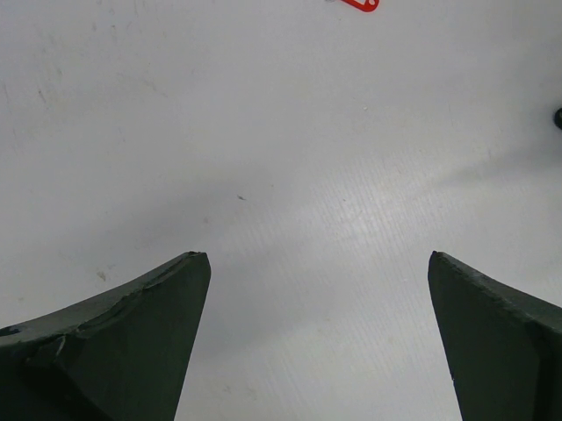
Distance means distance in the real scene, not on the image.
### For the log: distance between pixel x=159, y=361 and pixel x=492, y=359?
8.9 cm

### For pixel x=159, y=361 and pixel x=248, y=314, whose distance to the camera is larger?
Pixel x=248, y=314

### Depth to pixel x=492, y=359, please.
8.8 cm

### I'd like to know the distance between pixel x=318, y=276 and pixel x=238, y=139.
13.9 cm

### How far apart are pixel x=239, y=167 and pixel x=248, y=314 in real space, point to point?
12.8 cm

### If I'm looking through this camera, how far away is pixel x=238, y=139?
33.8 cm

